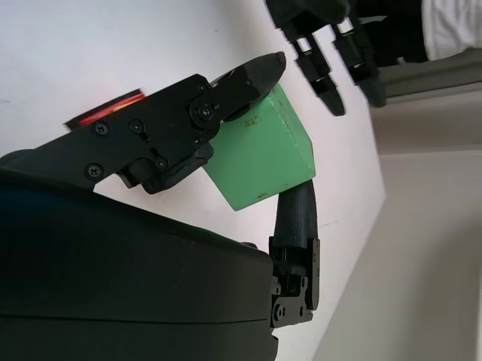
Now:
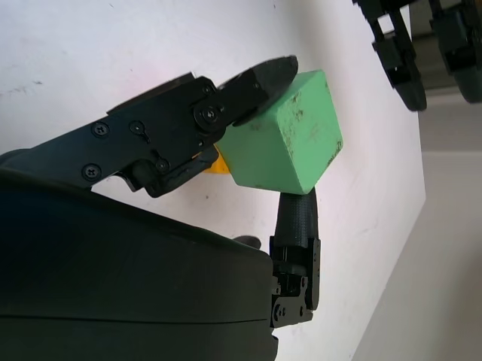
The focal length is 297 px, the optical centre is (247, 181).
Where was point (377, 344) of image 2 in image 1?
[346, 331]
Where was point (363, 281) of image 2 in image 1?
[327, 272]
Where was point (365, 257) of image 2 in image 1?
[327, 249]
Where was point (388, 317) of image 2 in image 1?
[356, 307]
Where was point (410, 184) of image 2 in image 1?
[370, 181]
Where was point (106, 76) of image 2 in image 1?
[65, 92]
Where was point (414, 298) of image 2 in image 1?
[381, 288]
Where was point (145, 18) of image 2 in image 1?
[98, 43]
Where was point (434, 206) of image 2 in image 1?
[399, 202]
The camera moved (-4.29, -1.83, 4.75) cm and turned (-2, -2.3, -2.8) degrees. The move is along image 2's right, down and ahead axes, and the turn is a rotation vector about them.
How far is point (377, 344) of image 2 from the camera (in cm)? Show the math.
Match in image 1: (346, 331)
Lens distortion: small
With the camera's turn undone = (346, 331) rotated by (2, 2.3, 2.8) degrees = (350, 325)
Disparity in x = 350 - 377 = -27 px
Pixels from centre = 350 - 247 = 103 px
Depth = (focal length × move right - pixels from centre × move ahead) / disparity = (297 × (-4.29) - 103 × 4.75) / (-27) = (-1274.13 - 489.25) / (-27) = -1763.38 / (-27) = 65.3 cm
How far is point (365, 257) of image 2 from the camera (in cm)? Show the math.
Match in image 1: (327, 249)
Lens distortion: small
With the camera's turn undone = (327, 249) rotated by (2, 2.3, 2.8) degrees = (336, 243)
Disparity in x = 336 - 365 = -29 px
Pixels from centre = 336 - 247 = 89 px
Depth = (focal length × move right - pixels from centre × move ahead) / disparity = (297 × (-4.29) - 89 × 4.75) / (-29) = (-1274.13 - 422.75) / (-29) = -1696.88 / (-29) = 58.5 cm
